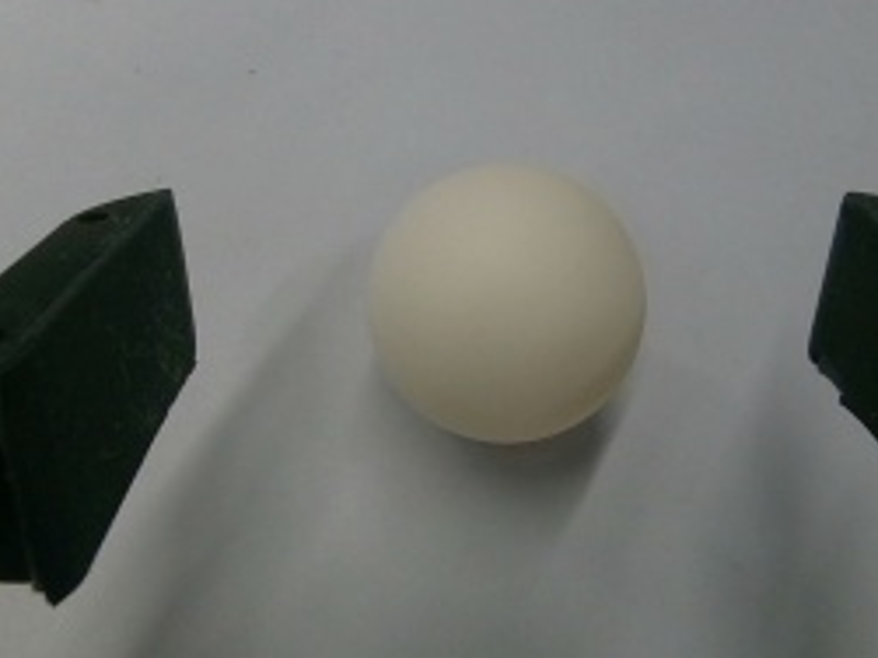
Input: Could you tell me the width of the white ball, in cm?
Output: 3.7 cm.
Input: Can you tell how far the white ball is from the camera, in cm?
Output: 9.4 cm.
